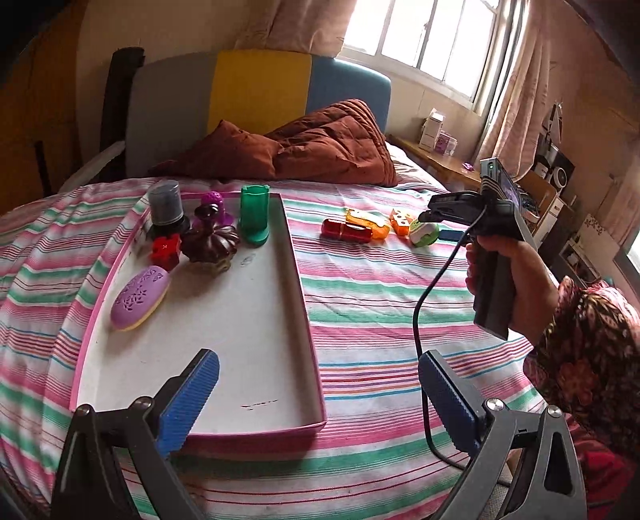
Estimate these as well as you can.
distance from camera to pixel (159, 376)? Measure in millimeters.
155 mm
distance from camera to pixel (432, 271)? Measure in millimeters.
341 mm
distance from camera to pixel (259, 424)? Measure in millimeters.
149 mm
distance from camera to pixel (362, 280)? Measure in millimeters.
290 mm
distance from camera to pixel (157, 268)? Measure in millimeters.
201 mm
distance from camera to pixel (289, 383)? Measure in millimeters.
177 mm
